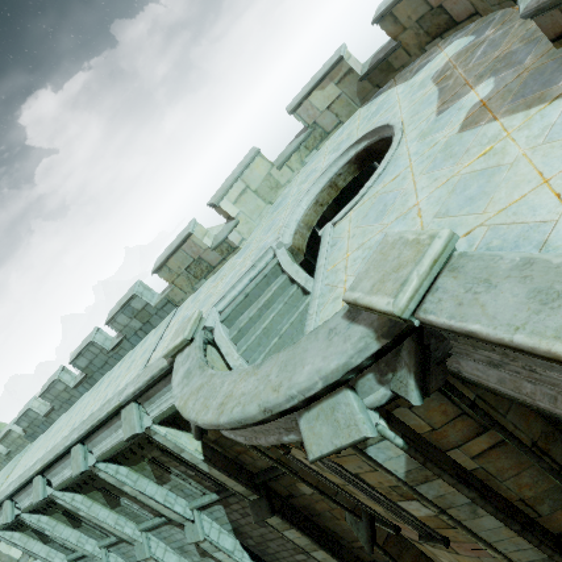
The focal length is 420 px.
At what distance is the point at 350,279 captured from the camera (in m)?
5.45

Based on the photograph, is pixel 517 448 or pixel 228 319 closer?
pixel 517 448

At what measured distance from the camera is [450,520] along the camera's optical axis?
18.7ft

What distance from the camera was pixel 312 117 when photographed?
12022 millimetres

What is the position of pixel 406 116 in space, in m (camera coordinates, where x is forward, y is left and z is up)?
(7.85, -2.39, 3.19)

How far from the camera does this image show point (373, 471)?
6.18 meters

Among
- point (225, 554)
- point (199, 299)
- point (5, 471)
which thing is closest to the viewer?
point (199, 299)

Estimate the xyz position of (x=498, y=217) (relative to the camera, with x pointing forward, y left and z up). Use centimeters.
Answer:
(386, -199, 60)

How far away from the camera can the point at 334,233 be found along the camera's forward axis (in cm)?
694

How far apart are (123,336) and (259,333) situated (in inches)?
339

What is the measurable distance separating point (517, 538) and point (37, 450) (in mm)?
19641

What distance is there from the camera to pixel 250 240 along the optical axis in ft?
39.2

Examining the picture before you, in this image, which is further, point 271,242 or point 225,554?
point 225,554

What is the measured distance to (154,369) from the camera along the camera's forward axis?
34.1 feet

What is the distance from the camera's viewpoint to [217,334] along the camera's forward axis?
378 inches

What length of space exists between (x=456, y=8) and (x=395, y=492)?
9.03 metres

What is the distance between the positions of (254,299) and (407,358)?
5.70 m

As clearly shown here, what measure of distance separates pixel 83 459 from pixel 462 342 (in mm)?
12936

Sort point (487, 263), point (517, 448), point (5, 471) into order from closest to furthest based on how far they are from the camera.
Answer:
point (487, 263) < point (517, 448) < point (5, 471)

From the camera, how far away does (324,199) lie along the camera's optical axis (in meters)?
10.3

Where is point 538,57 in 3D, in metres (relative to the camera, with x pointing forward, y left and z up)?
(5.12, -3.25, 2.84)

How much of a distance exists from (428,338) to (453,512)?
110 inches

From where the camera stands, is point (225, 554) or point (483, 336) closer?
point (483, 336)
